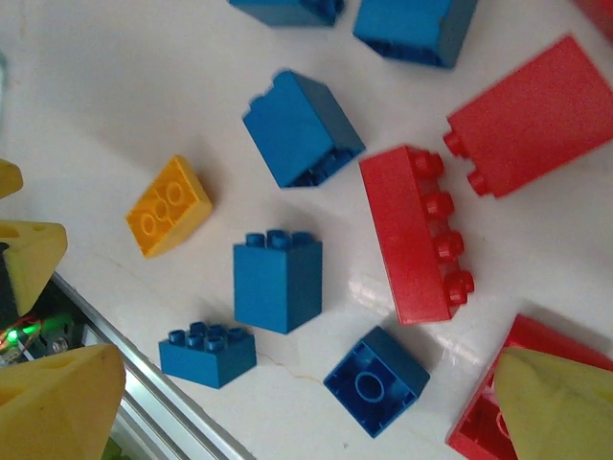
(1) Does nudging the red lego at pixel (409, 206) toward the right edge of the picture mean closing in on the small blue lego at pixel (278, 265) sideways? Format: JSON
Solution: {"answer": "no"}
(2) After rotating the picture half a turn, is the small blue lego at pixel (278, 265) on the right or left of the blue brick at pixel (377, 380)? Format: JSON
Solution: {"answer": "right"}
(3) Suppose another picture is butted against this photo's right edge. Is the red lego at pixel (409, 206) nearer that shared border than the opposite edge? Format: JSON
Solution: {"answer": "yes"}
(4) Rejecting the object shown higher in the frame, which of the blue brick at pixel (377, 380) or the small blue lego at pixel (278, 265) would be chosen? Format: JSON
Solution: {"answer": "the blue brick"}
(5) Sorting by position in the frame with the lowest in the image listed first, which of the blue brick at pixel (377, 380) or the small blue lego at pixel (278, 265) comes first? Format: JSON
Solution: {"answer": "the blue brick"}
